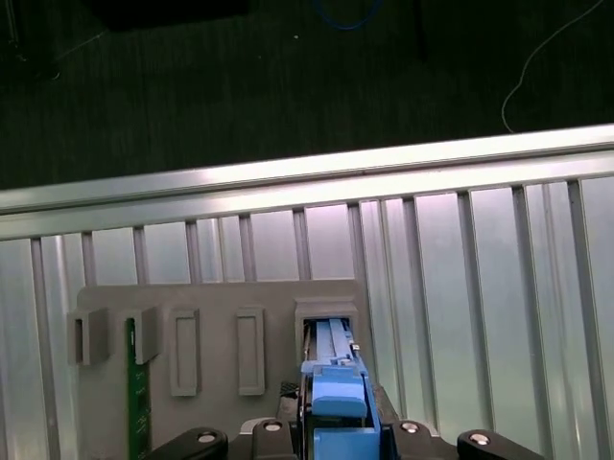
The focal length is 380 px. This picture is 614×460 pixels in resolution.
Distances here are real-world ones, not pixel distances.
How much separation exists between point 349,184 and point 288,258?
0.069 meters

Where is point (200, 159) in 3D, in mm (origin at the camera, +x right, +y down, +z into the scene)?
(-301, -213, 1075)

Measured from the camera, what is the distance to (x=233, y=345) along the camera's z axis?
264mm

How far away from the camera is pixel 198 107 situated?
42.28 inches

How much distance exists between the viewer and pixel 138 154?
1.082 meters

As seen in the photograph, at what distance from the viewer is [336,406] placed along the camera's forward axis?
11.9 centimetres

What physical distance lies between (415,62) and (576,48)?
1.493 feet

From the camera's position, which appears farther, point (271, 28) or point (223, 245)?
point (271, 28)

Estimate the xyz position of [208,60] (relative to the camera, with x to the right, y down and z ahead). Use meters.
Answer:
(-0.281, -0.496, 1.075)

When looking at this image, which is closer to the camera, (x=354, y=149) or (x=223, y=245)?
(x=223, y=245)

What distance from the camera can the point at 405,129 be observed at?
1.058 meters

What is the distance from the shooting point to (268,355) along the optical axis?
264mm

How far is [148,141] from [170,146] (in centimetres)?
6.7

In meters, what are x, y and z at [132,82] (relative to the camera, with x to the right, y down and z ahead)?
(-0.501, -0.437, 1.082)

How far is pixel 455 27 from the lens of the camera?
3.494 ft

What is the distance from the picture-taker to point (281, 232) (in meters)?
0.275

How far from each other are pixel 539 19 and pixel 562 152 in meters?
1.079

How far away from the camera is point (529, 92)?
1.055 metres

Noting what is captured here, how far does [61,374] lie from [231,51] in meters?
1.014

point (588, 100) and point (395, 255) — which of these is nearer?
point (395, 255)

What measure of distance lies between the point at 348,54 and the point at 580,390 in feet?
3.331
